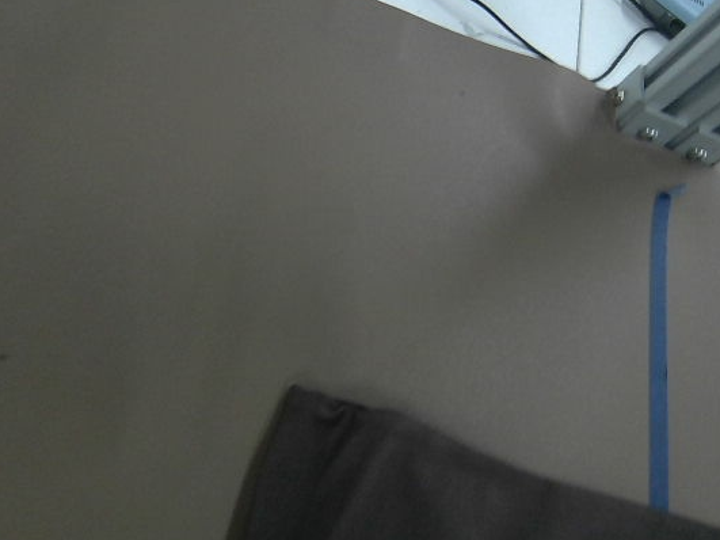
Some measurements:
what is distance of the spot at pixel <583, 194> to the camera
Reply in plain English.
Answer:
Roughly 32.6 centimeters.
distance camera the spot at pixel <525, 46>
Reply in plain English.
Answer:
I'd say 50.5 centimeters.
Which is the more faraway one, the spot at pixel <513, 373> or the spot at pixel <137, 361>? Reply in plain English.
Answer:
My answer is the spot at pixel <513, 373>.
